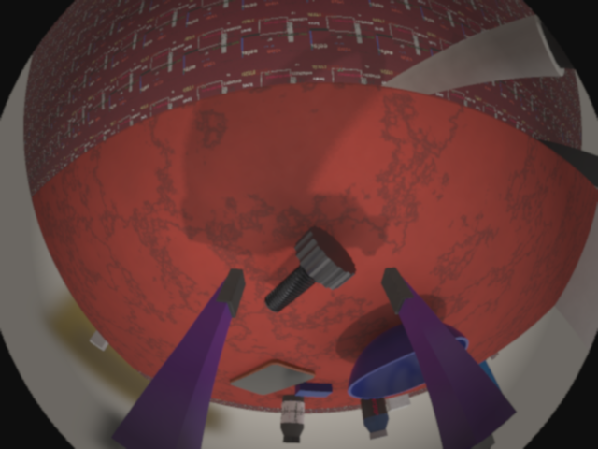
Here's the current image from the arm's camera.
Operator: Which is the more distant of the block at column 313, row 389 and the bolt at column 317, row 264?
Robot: block
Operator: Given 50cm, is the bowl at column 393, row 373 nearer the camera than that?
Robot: yes
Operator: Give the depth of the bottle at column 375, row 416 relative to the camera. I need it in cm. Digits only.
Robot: 19.4
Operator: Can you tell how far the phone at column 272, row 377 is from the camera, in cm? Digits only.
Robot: 21.7
